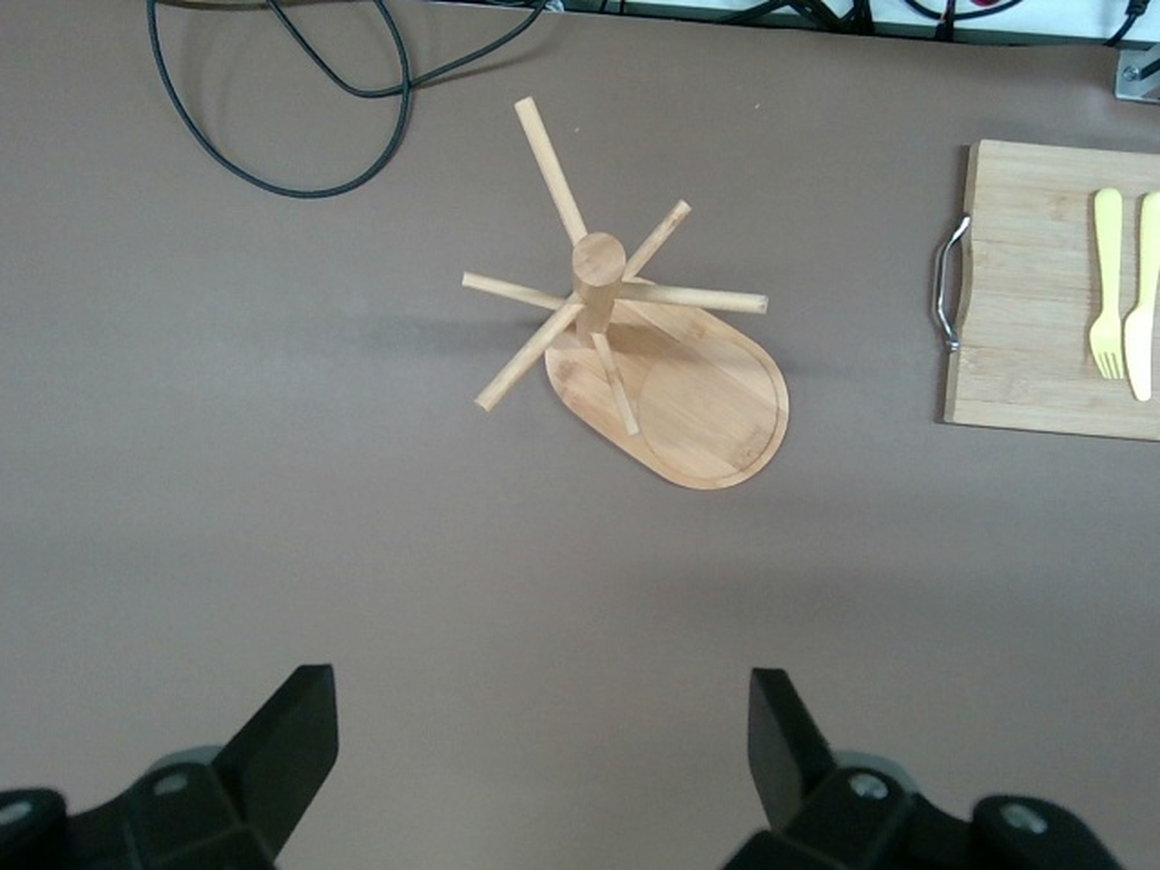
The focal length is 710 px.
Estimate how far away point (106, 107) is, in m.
0.589
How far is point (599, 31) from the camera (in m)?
0.594
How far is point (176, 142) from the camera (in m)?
0.591
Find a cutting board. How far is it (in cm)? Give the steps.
Pixel: (1021, 372)
Edge pixels: (1051, 429), (1075, 150)
Size in pixels = √((1075 − 1051)² + (429 − 150)²) = 280 px
True size ≈ 23.7 cm
Distance from the camera = focal length × true size ÷ size in pixels = 710 × 23.7 ÷ 280 = 60.1 cm
